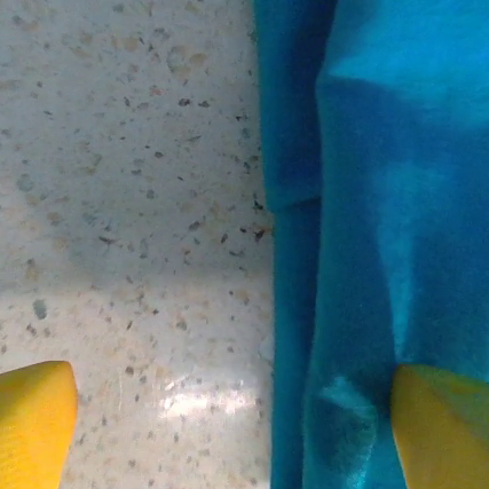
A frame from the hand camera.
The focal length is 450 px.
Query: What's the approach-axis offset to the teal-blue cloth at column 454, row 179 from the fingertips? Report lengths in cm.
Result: 3
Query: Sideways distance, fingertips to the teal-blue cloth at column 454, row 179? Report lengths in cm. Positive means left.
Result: -5
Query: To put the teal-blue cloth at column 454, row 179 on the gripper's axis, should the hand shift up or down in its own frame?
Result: up
